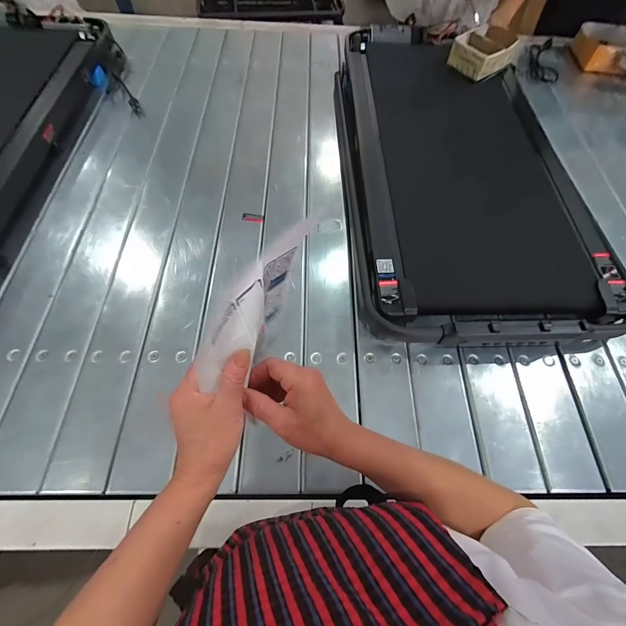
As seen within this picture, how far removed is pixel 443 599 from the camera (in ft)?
0.583

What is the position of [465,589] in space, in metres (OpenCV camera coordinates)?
(0.086, 0.156, 0.180)

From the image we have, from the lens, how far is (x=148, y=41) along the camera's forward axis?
1.239 meters

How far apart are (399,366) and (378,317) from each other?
0.339 feet

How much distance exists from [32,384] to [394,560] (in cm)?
67.7

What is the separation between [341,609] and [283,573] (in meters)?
0.062

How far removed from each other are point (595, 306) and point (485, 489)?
541mm

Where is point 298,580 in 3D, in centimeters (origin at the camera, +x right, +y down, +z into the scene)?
(-0.9, 17.8, 21.6)

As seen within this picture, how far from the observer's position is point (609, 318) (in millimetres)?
632

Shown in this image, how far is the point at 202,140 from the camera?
97.5 centimetres

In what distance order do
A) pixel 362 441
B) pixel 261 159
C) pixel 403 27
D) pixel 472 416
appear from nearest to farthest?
1. pixel 362 441
2. pixel 472 416
3. pixel 261 159
4. pixel 403 27

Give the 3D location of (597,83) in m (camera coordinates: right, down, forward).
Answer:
(1.038, -0.832, 1.231)

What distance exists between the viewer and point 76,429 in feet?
1.888

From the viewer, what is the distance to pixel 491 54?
958 millimetres

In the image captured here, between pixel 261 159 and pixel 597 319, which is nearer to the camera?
pixel 597 319

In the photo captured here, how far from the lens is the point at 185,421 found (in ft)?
0.890

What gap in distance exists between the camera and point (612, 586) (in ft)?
0.671

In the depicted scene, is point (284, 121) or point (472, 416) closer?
point (472, 416)

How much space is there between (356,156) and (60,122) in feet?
2.605

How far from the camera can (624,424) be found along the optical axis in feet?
1.914

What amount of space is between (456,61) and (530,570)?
1246 millimetres

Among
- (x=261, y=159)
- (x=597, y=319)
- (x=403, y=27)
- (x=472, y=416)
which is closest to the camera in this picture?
(x=472, y=416)

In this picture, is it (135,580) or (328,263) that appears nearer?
(135,580)
